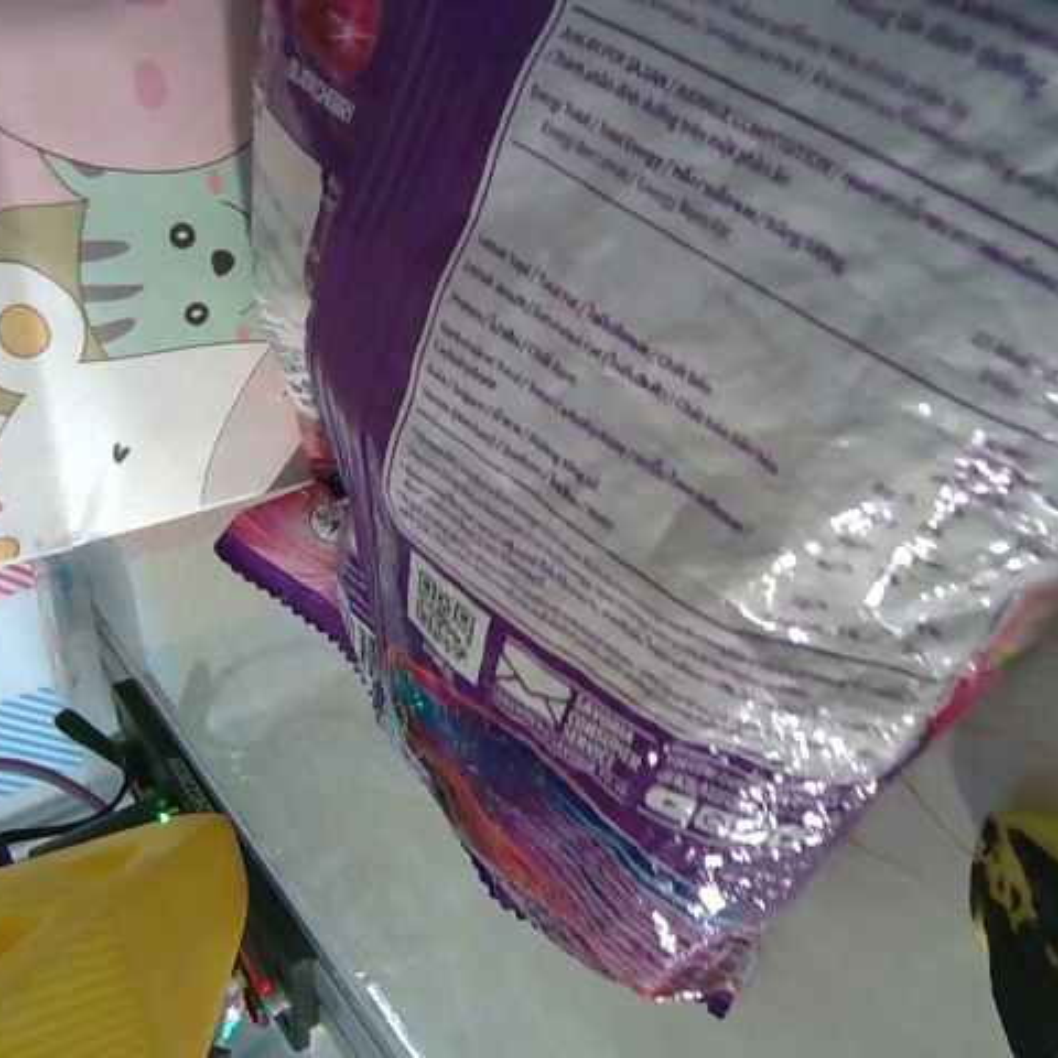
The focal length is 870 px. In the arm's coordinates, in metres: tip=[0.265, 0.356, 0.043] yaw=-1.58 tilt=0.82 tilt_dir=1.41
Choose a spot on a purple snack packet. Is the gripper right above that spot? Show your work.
Purple snack packet: pixel (746, 347)
Going straight down, the gripper lands at: (611, 854)
Offset right in the picture ~ 0.016 m
Offset up in the picture ~ 0.055 m
Picture right, in the arm's axes = (cos(yaw), sin(yaw)) = (cos(-1.58), sin(-1.58)) = (-0.009, -1.000)
Picture up, in the arm's axes = (-sin(yaw), cos(yaw)) = (1.000, -0.009)
Move = offset right * picture right + offset up * picture up = 0.016 * (-0.009, -1.000) + 0.055 * (1.000, -0.009) = (0.055, -0.016) m
New position = tip + move = (0.265, 0.356) + (0.055, -0.016) = (0.320, 0.340) m
Length of the move = sqrt(0.055**2 + (-0.016)**2) = 0.057 m
Lined up (within 0.02 m)? 0.057 >= 0.02, so no
